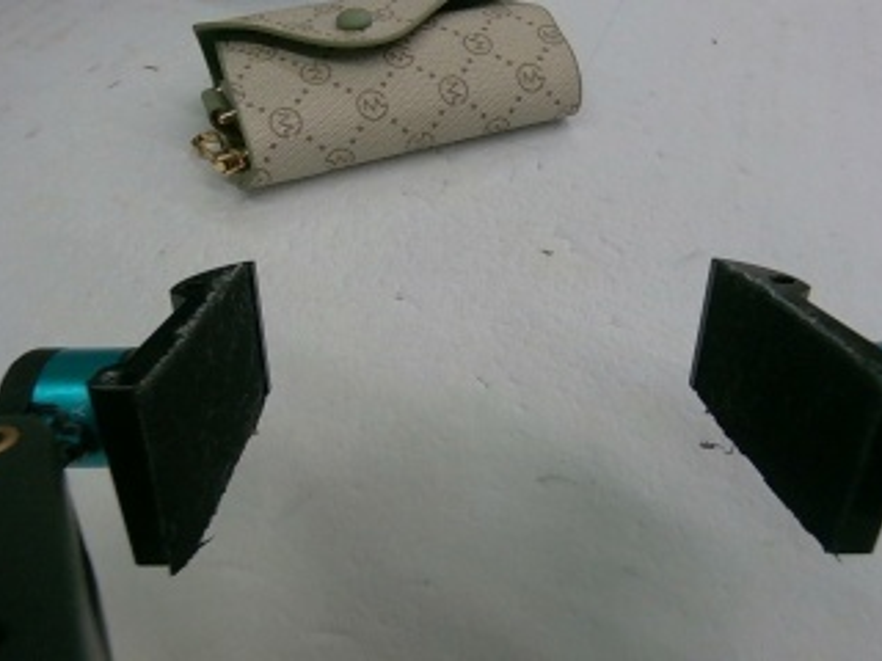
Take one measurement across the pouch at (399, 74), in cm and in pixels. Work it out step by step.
Real size ≈ 10.7 cm
Endpoints: (207, 109), (568, 44)
Size in the image = √((568 - 207)² + (109 - 44)²) = 367 px
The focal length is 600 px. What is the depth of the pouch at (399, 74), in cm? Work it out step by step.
Depth = focal length × real size / size in the image = 600 × 10.7 / 367 = 17.5 cm
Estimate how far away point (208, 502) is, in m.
0.081
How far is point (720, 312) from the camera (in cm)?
9.6
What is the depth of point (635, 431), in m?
0.127
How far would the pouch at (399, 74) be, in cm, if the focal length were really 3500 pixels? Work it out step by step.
Depth = focal length × real size / size in the image = 3500 × 10.7 / 367 = 102.0 cm
